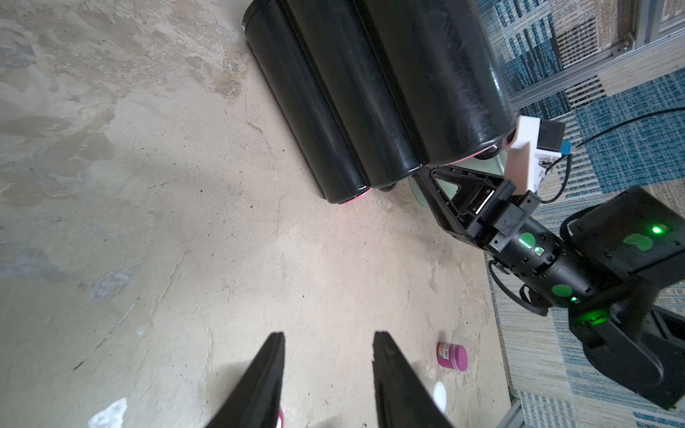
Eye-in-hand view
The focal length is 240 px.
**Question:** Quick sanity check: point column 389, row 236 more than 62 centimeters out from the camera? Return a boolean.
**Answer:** false

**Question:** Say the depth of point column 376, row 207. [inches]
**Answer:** ~14 inches

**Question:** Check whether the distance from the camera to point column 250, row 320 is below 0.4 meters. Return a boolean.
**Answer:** true

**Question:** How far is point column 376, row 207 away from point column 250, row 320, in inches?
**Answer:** ~9 inches

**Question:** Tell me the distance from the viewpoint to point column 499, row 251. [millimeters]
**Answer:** ~229 millimeters

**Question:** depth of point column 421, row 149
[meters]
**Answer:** ~0.19 meters

